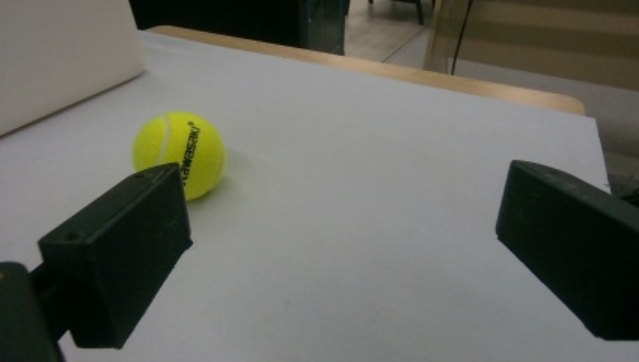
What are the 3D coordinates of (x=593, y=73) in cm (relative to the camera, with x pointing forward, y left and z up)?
(126.0, -106.2, 41.7)

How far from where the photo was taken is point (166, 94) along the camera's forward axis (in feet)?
1.334

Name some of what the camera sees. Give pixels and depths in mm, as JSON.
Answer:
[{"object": "ball", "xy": [180, 154], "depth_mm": 221}]

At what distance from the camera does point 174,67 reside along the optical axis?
472 mm

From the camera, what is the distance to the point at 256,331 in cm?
17.9

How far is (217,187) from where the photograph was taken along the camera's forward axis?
0.887 ft

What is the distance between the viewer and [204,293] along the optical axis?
197 mm

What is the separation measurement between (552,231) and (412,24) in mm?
3179

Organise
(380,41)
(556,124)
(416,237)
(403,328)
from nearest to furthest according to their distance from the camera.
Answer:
(403,328), (416,237), (556,124), (380,41)

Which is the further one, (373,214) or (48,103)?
(48,103)

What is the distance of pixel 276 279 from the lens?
0.668ft

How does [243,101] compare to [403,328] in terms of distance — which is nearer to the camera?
[403,328]

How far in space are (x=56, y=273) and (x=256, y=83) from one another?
1.294 ft

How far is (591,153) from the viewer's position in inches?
11.66

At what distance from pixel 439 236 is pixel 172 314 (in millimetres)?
176

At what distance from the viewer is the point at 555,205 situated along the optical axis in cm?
7.5

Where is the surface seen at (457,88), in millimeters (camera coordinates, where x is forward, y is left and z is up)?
(442, -187, 125)

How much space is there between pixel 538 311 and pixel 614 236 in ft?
0.499
